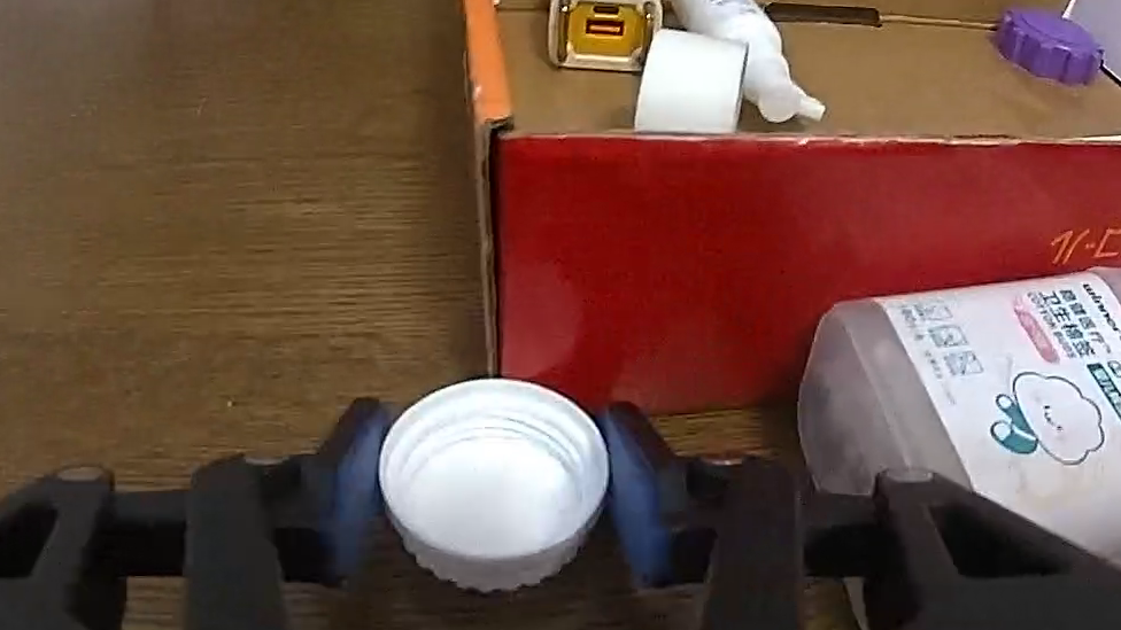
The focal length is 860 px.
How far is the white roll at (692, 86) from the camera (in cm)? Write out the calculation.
Real size ≈ 2.6 cm
Edges: (640, 78), (740, 94)
Apparent size = √((740 − 640)² + (94 − 78)²) = 101 px
Distance = focal length × real size ÷ apparent size = 860 × 2.6 ÷ 101 = 22.1 cm
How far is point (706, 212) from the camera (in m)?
0.144
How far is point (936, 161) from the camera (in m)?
0.140
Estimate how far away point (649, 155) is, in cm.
13.7
